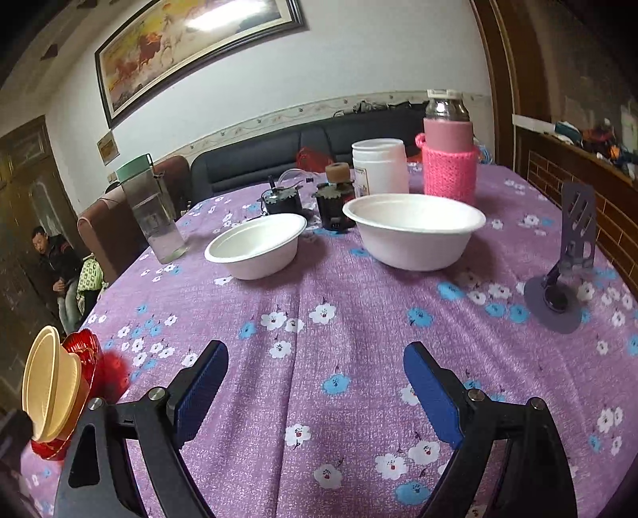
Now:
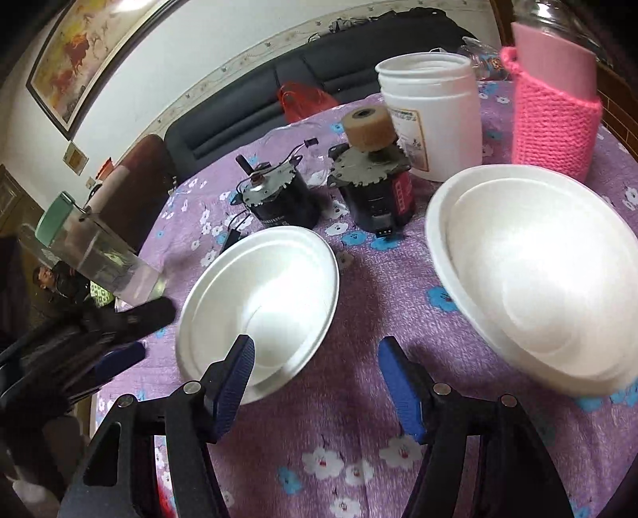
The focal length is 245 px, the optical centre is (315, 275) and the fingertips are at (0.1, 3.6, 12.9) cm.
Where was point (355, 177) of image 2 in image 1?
[325, 194]
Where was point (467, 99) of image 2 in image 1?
[395, 164]
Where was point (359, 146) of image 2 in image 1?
[331, 181]
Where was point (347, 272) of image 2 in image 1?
[311, 244]
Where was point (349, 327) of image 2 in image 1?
[306, 260]
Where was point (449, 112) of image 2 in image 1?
[384, 170]
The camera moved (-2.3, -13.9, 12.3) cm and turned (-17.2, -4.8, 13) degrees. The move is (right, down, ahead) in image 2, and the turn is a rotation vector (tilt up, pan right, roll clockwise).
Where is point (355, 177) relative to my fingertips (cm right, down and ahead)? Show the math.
Same point in image 1: (325, 194)
Lens distortion: small
Without the rotation = (325, 194) rotated by (17.2, 4.8, -13) degrees = (318, 98)
Parallax in y = 98 − 177 = -79 px
Pixels from centre = 98 − 275 = -177 px
Depth = (focal length × move down − pixels from centre × move ahead) / parallax = (245 × (-13.9) − (-177) × 12.3) / (-79) = (-3405.5 − (-2177.1)) / (-79) = -1228.4 / (-79) = 15.5 cm
Right of the camera ≈ 2.7 cm
Down from the camera ≈ -6.6 cm
From the fingertips = (right, down, depth) − fingertips = (2.7, -6.6, 15.5) − (0.1, 3.6, 12.9) = (2.6, -10.2, 2.6) cm
Between the fingers? no
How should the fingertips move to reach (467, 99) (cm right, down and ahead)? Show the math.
Same point in image 1: (395, 164)
Lens distortion: too large to triangulate
Estimated depth ≈ 11.7 cm
Right of the camera ≈ 11.0 cm
Down from the camera ≈ -12.7 cm
From the fingertips = (right, down, depth) − fingertips = (11.0, -12.7, 11.7) − (0.1, 3.6, 12.9) = (10.9, -16.3, -1.2) cm
Between the fingers? no
